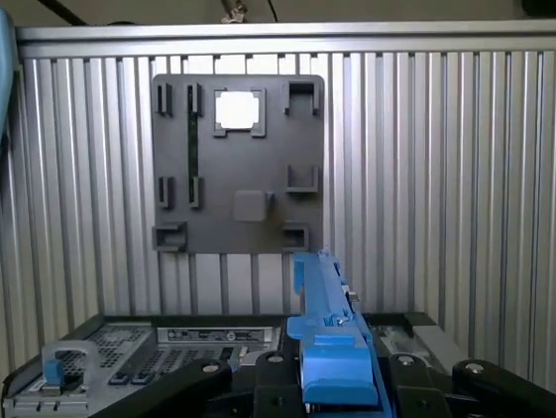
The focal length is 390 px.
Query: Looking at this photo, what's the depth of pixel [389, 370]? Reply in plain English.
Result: Looks like 11 cm.
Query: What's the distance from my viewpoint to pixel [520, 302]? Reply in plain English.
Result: Roughly 49 cm from the viewpoint.
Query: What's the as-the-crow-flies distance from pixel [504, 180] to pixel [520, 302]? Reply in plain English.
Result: They're about 16 cm apart.
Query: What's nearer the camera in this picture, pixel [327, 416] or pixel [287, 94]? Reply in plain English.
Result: Pixel [327, 416] is the nearer one.
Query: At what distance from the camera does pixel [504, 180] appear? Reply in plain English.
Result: Its depth is about 48 cm.
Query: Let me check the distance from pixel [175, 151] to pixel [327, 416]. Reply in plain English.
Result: Roughly 42 cm.
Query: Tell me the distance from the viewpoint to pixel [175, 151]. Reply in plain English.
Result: Somewhere near 48 cm.
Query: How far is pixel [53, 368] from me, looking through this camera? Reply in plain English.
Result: It's about 33 cm away.
